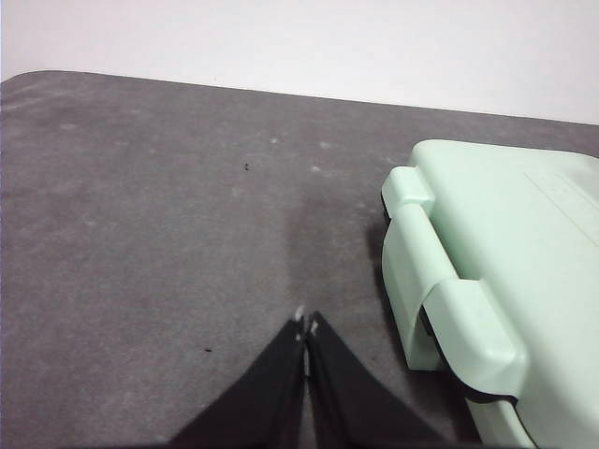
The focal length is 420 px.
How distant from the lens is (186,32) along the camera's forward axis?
2.018ft

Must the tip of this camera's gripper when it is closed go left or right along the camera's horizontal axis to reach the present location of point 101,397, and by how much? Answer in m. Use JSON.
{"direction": "left", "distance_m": 0.105}

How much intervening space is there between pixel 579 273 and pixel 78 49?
2.229 feet

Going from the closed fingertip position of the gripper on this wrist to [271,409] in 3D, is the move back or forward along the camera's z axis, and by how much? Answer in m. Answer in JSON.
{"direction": "back", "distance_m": 0.049}

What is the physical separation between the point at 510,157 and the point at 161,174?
0.309 meters

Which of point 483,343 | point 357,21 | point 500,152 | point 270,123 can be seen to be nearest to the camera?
point 483,343

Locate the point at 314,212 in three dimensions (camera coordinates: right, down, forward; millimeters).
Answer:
(8, -11, 392)

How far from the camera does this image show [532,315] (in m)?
0.180

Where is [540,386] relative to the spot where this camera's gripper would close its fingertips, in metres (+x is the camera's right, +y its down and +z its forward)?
(0.088, 0.032, 0.040)

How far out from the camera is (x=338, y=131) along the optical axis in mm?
574

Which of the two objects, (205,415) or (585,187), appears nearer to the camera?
(205,415)

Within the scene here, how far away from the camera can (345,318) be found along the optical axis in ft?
0.934

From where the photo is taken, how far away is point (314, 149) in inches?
20.15

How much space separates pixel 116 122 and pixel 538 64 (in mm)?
627

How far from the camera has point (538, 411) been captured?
0.163 meters

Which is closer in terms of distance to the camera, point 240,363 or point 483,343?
point 483,343

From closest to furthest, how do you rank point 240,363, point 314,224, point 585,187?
1. point 240,363
2. point 585,187
3. point 314,224

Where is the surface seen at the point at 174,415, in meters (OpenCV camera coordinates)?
(-0.066, 0.096, 0.214)

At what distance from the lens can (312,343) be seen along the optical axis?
4.00 inches

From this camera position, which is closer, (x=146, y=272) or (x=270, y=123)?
(x=146, y=272)

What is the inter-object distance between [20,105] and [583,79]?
0.818 metres

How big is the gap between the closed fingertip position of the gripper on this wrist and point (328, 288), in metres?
0.185

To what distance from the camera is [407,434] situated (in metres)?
0.067

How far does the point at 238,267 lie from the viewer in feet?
1.030

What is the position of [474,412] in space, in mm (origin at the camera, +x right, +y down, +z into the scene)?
(82, 92, 209)

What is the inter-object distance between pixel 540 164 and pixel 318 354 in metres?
0.291

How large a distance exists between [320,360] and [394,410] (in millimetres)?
22
